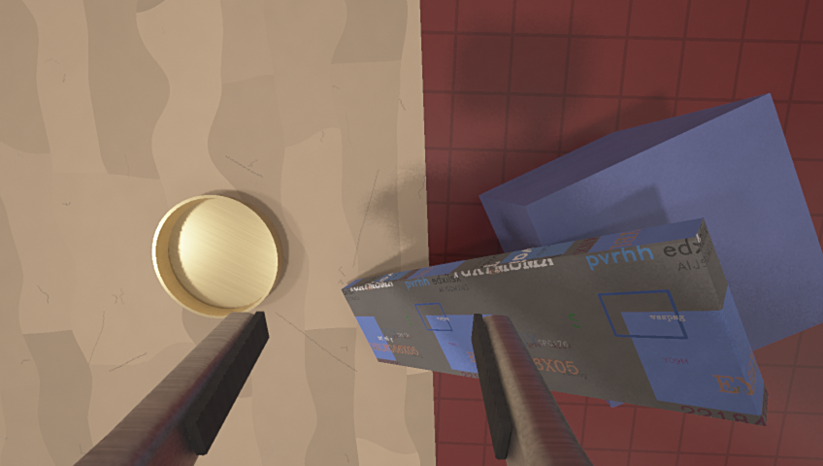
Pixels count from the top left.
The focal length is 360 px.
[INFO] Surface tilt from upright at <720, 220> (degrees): 90°
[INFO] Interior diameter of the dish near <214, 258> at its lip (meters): 0.062m
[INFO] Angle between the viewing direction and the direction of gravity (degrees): 8°
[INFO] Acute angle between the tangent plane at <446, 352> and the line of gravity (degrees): 44°
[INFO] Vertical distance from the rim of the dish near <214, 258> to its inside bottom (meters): 0.008m
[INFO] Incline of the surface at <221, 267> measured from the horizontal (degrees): 0°
